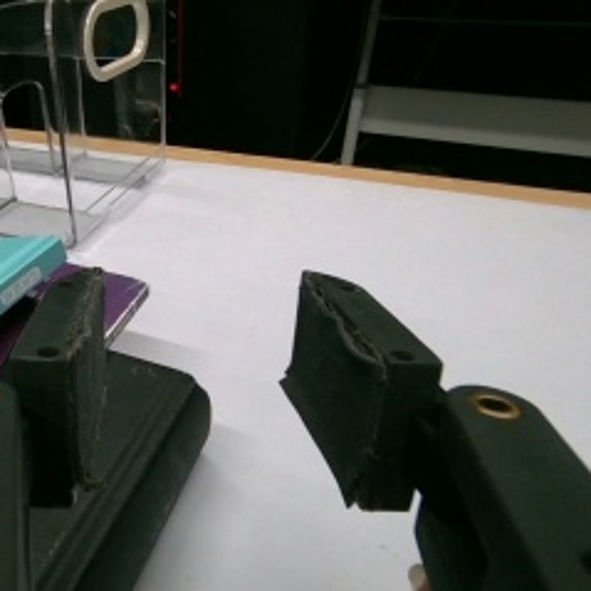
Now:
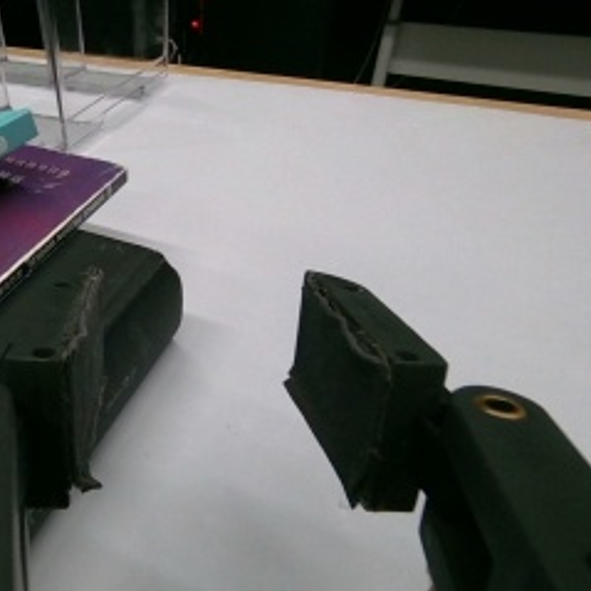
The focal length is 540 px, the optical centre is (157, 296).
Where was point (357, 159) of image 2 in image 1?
[354, 249]
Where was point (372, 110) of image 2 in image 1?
[362, 196]
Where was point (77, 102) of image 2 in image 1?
[83, 193]
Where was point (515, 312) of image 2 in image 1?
hidden
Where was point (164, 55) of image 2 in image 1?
[162, 140]
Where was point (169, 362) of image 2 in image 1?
[200, 477]
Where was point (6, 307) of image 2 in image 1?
hidden
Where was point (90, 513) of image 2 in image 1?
out of view
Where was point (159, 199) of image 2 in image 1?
[171, 296]
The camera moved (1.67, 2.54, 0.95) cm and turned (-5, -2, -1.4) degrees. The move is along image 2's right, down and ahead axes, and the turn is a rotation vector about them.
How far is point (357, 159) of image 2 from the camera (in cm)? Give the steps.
In image 1: (354, 249)
Lens distortion: small
Corrected for the turn = (354, 249) rotated by (5, 2, 1.4) degrees = (380, 205)
Shift in y = 205 - 159 = 46 px
Pixels from centre = 205 - 296 = -91 px
Depth = (focal length * move down - pixels from centre * move ahead) / shift = (540 * 2.54 - (-91) * 0.95) / 46 = (1371.6 - (-86.45)) / 46 = 1458.05 / 46 = 31.7 cm
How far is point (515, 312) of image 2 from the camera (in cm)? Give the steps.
In image 1: hidden, so can't triangulate
Depth by eye ~ 20.6 cm
